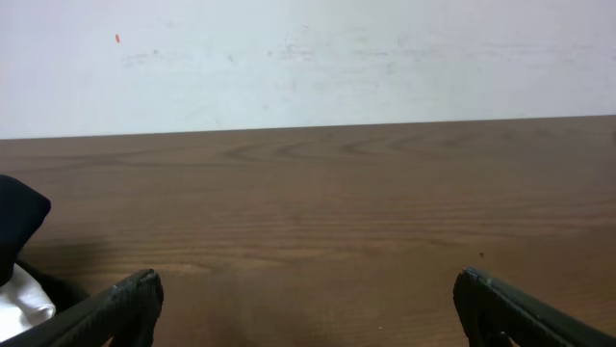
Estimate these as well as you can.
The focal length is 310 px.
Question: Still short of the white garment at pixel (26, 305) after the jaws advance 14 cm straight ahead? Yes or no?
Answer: no

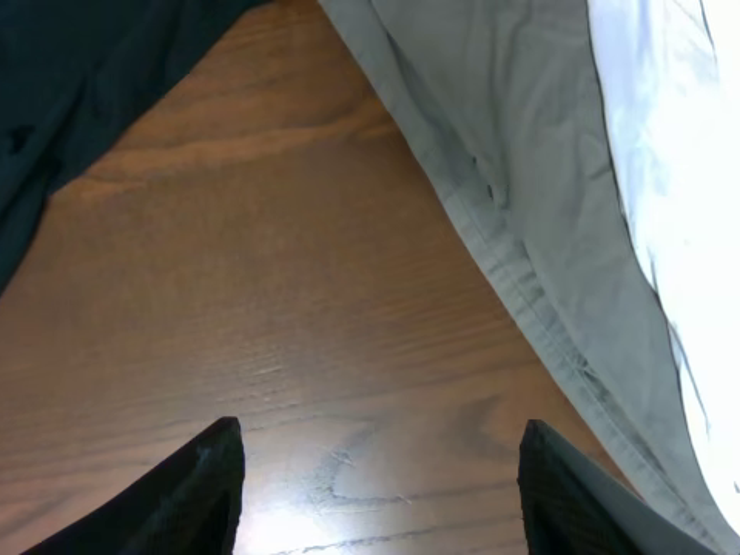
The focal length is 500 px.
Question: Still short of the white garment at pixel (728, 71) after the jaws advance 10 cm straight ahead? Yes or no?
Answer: yes

